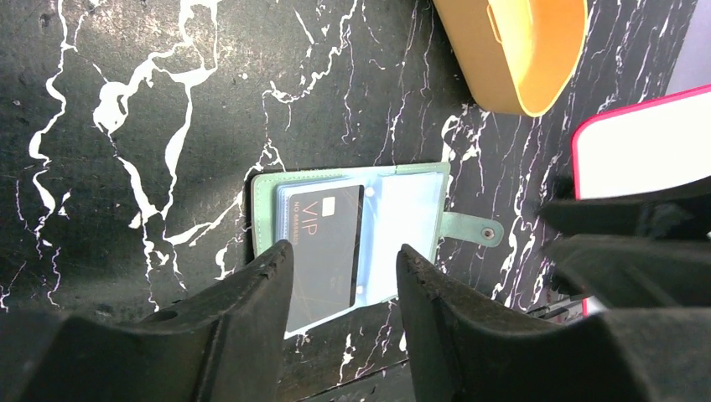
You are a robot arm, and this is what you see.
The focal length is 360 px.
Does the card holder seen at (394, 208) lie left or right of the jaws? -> right
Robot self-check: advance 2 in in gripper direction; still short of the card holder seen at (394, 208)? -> yes
